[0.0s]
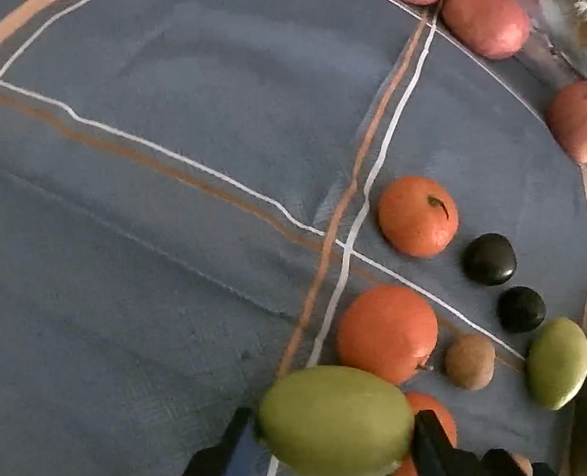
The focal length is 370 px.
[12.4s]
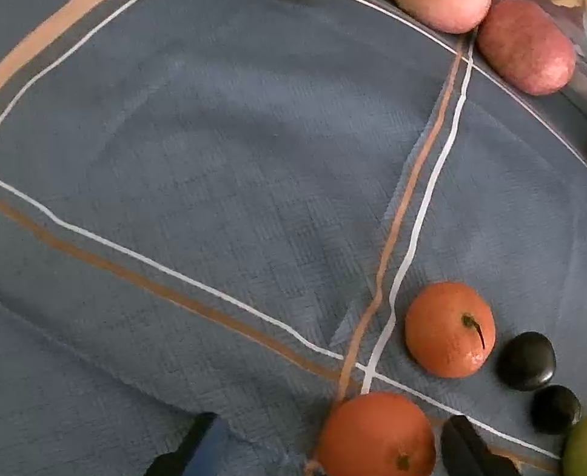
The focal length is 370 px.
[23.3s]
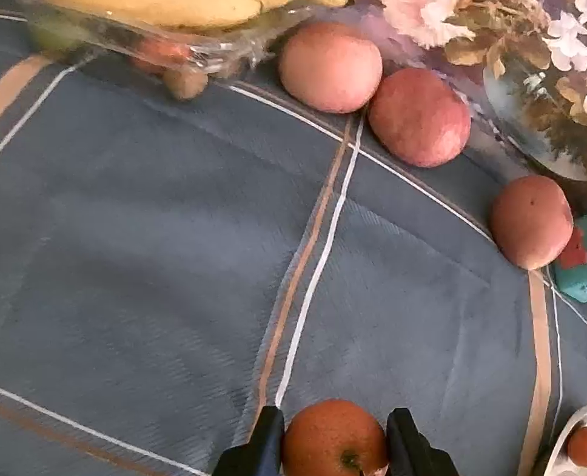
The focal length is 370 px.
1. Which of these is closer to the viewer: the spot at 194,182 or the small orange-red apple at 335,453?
small orange-red apple at 335,453
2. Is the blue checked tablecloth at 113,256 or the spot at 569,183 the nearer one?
blue checked tablecloth at 113,256
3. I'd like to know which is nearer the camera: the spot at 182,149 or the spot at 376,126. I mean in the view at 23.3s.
spot at 182,149
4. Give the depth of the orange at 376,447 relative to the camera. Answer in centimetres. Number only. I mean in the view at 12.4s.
9.4
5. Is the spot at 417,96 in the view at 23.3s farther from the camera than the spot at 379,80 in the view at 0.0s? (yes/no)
Yes.
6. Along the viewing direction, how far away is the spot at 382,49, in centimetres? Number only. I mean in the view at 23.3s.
27.3
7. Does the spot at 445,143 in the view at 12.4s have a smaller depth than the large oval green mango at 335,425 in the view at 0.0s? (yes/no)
No.
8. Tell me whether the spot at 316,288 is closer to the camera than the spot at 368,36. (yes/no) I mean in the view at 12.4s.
Yes.
